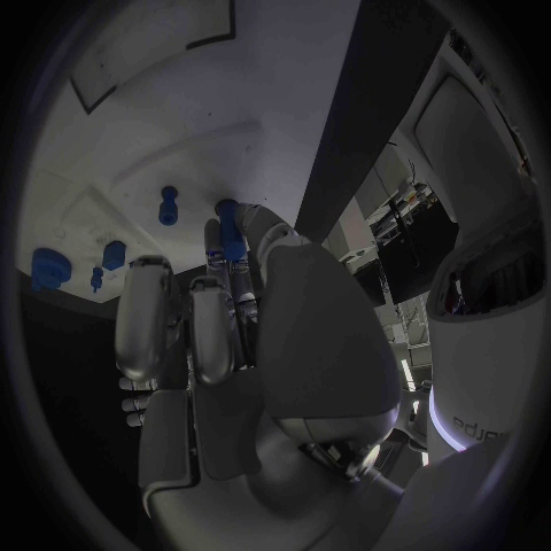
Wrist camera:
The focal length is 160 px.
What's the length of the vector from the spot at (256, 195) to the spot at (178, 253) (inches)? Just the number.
4.3

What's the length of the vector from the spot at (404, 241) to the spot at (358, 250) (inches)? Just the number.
25.7

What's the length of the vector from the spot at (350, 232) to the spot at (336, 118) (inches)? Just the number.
59.5

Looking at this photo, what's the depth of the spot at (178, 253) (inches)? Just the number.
6.6

